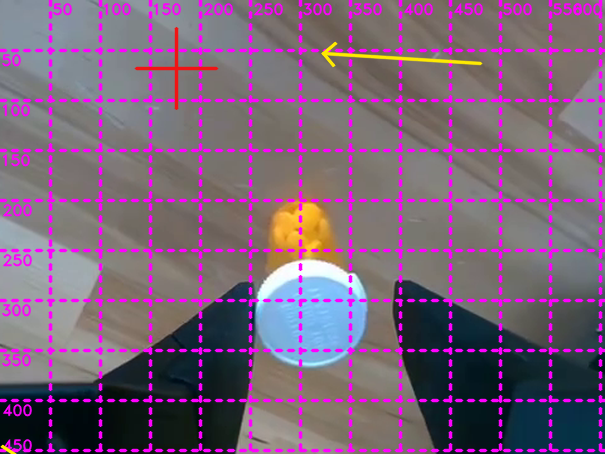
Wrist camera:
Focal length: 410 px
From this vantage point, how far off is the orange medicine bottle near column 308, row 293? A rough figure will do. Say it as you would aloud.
ninety-five millimetres
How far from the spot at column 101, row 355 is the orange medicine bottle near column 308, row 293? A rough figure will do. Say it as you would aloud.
one hundred twenty-two millimetres
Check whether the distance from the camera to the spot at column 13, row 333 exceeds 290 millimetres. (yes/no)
no
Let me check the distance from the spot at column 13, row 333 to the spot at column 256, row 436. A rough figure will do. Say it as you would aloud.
one hundred sixteen millimetres
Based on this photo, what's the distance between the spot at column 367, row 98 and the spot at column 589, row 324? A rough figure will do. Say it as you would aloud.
one hundred thirty-eight millimetres
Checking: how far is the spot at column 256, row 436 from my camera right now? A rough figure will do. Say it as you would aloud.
one hundred ninety-two millimetres
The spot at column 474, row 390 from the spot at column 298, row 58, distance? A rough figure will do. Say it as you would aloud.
one hundred nine millimetres
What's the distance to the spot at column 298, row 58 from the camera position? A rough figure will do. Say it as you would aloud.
one hundred thirty-four millimetres
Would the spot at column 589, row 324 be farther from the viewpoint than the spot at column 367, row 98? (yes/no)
yes
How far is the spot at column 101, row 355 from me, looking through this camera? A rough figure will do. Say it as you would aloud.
one hundred seventy-one millimetres
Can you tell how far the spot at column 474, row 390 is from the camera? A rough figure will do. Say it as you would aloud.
seventy-one millimetres
